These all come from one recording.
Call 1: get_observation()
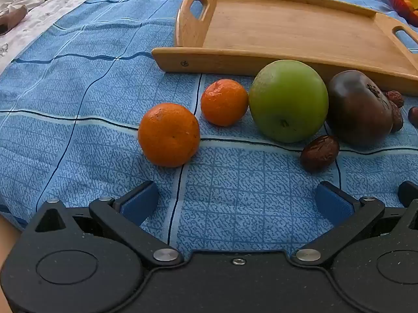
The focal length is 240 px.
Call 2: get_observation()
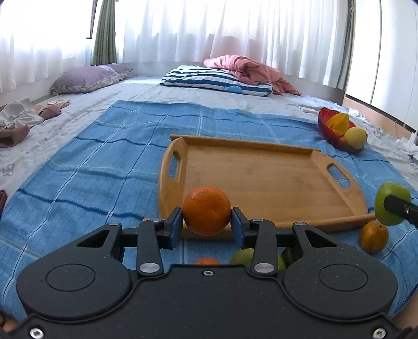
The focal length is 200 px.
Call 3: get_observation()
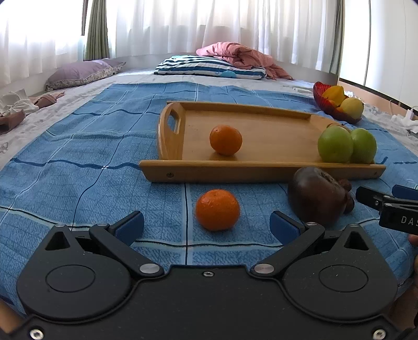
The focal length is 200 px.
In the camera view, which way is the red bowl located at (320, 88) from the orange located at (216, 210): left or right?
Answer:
Right
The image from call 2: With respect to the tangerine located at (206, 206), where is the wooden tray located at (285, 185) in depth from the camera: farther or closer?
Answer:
Farther
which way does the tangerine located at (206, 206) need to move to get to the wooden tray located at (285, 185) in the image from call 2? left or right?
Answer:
Right
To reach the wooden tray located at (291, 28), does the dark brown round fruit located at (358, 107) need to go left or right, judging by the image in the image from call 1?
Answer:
Left
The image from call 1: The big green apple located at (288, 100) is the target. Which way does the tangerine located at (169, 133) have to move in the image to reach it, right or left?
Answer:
Right
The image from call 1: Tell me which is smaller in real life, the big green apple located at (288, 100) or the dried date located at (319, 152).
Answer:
The dried date
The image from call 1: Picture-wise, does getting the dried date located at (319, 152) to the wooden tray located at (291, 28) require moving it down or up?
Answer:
Up
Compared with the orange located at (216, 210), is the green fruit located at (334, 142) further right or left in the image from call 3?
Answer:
Right
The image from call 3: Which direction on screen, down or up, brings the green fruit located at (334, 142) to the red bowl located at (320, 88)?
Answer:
Up
